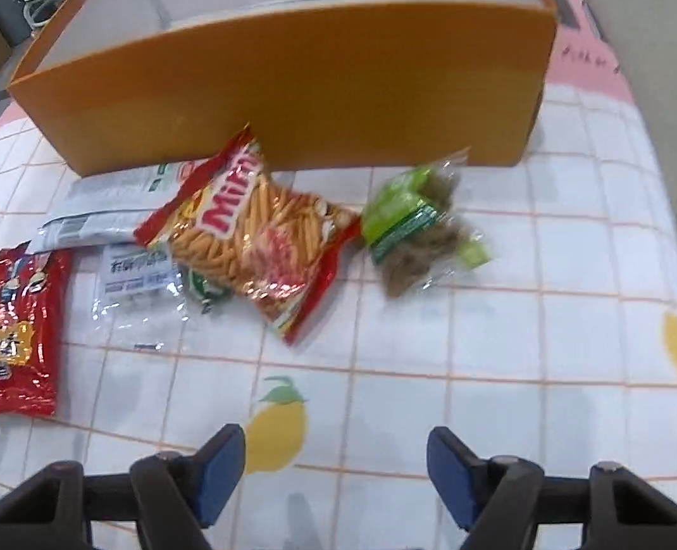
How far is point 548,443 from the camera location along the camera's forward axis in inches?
7.95

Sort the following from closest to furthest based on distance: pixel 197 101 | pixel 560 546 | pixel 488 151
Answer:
1. pixel 560 546
2. pixel 197 101
3. pixel 488 151

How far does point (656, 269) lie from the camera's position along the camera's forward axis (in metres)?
0.234

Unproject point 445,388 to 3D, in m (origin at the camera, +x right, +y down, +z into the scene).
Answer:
(0.052, 0.055, 0.222)

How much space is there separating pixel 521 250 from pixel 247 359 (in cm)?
16.0

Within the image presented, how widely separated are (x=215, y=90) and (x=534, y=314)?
20.3 centimetres

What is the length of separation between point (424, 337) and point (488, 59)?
14.2cm

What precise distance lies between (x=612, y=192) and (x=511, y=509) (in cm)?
25.7

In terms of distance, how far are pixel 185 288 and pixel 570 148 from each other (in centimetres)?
25.3

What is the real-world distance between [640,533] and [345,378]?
0.595 feet

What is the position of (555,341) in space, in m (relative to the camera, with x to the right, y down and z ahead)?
(0.111, 0.032, 0.224)

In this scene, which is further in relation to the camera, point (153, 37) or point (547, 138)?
point (547, 138)

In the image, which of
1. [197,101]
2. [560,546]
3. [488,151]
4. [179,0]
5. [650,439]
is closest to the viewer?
[560,546]

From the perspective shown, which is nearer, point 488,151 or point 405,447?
point 405,447

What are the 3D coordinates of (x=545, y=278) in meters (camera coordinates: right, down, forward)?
(0.112, 0.000, 0.240)

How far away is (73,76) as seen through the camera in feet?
0.696

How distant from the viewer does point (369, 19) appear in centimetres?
18.9

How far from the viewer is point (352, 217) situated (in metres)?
0.252

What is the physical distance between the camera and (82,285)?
0.275m

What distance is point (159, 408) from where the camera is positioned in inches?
9.20

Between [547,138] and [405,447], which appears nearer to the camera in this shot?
[405,447]

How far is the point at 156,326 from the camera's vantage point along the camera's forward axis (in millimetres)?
254

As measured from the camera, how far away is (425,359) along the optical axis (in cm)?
22.9
